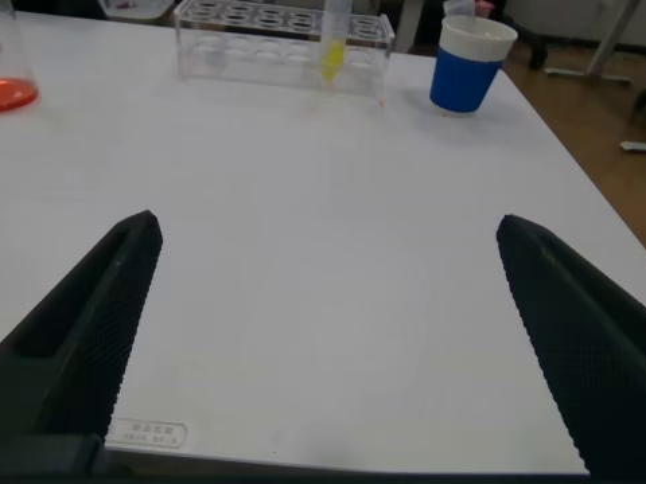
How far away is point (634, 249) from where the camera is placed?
0.374 metres

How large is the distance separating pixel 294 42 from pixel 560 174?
15.43 inches

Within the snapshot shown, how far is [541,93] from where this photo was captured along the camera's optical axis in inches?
100.65

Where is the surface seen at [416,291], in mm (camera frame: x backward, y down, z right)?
(-305, 34, 64)

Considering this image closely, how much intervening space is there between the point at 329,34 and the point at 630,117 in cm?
260.2

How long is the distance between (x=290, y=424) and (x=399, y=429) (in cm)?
5.7

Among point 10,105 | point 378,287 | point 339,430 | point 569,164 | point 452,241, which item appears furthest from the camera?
point 569,164

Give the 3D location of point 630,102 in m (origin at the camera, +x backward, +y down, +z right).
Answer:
(-2.611, -0.802, 1.767)

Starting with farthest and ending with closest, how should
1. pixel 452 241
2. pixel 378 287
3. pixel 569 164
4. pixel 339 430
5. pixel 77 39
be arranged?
pixel 77 39 > pixel 569 164 > pixel 452 241 > pixel 378 287 > pixel 339 430

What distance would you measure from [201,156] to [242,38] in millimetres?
293

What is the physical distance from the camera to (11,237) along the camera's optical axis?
289 mm

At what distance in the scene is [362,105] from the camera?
1.666 ft

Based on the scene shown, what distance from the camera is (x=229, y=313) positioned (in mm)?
268

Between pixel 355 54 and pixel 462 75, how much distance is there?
0.156m

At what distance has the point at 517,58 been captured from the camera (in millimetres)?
2934

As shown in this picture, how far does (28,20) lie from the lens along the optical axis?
0.581 m

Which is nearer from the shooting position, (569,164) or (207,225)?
(207,225)

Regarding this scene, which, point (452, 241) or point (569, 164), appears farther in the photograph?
point (569, 164)

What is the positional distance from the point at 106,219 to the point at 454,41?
0.384m

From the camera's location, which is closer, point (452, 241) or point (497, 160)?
point (452, 241)

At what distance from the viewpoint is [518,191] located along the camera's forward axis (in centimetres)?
41.5

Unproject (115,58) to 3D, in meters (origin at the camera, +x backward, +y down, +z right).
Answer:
(-0.523, -0.227, -0.257)

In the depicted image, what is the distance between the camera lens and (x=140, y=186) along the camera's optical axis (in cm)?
34.8
